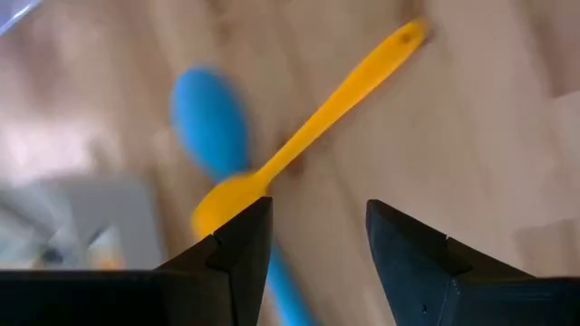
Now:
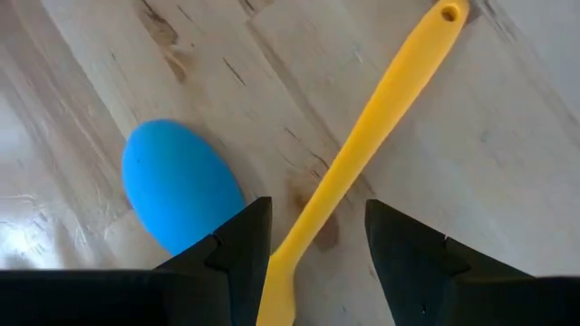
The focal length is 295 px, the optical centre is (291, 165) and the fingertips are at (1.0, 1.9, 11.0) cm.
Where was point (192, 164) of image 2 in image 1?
[217, 103]
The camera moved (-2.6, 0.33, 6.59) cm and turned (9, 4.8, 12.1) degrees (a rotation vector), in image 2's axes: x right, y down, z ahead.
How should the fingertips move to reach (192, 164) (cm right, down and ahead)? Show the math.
In image 1: (217, 103)
Lens distortion: small
Corrected for the turn = (217, 103) rotated by (-9, -4.8, -12.1) degrees = (185, 168)
Parallax in x = 185 - 192 = -7 px, too small to triangulate
Depth by eye ~ 14.4 cm
Right of the camera = (x - centre x) * depth / focal length = (192 - 291) * 14.4 / 295 = -4.8 cm
Down from the camera = (y - centre y) * depth / focal length = (164 - 165) * 14.4 / 295 = 0.0 cm
From the fingertips = (right, down, depth) - fingertips = (-4.8, 0.0, 14.4) - (1.0, 1.9, 11.0) = (-5.8, -1.9, 3.4) cm
Between the fingers? no
